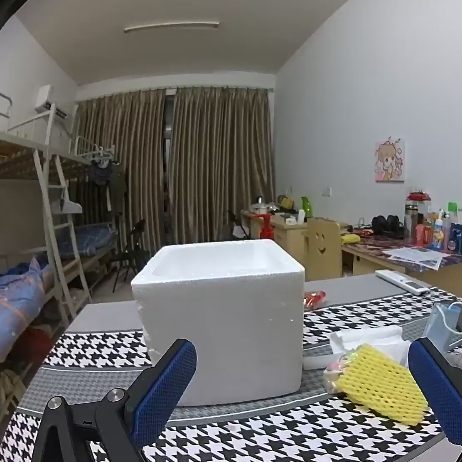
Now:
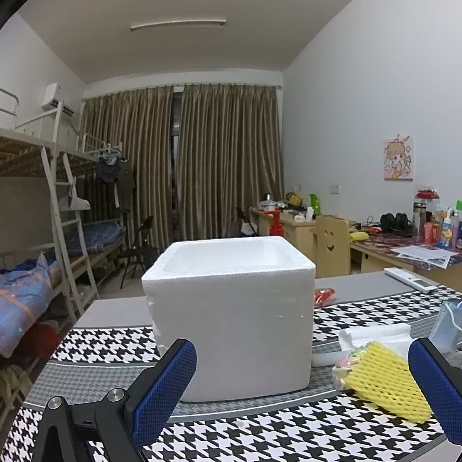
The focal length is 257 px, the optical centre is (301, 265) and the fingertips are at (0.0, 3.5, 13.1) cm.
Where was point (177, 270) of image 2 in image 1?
[167, 274]
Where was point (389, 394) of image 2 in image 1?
[381, 397]
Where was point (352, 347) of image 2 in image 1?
[343, 350]
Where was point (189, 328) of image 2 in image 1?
[182, 330]
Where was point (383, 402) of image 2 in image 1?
[375, 404]
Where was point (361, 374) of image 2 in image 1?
[352, 377]
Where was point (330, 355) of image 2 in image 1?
[321, 358]
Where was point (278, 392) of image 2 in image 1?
[269, 396]
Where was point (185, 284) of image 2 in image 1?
[175, 288]
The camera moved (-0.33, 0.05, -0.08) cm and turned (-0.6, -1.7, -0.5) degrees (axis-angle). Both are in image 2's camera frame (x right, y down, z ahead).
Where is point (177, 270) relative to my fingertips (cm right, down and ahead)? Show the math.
In image 1: (167, 274)
Lens distortion: too large to triangulate
Estimated depth ≈ 29.1 cm
Right of the camera ≈ -15.3 cm
Down from the camera ≈ 0.6 cm
From the fingertips = (right, down, depth) - fingertips = (-15.3, 0.6, 29.1) - (0.0, 3.5, 13.1) = (-15.3, -2.9, 16.0) cm
Between the fingers? no
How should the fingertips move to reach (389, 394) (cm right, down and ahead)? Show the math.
In image 1: (381, 397)
Lens distortion: too large to triangulate
Estimated depth ≈ 24.8 cm
Right of the camera ≈ 9.8 cm
Down from the camera ≈ 14.5 cm
From the fingertips = (right, down, depth) - fingertips = (9.8, 14.5, 24.8) - (0.0, 3.5, 13.1) = (9.8, 11.0, 11.7) cm
Between the fingers? no
